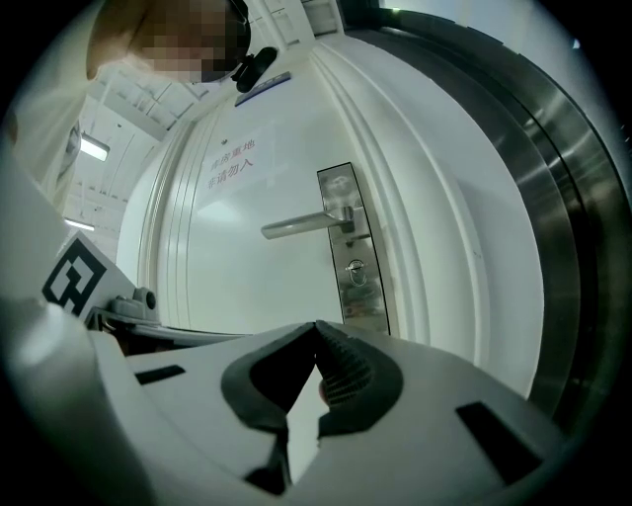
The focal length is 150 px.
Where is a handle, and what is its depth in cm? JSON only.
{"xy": [343, 214], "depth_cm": 18.1}
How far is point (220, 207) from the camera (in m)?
0.343
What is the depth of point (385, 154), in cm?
19.7
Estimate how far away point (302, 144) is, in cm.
29.7
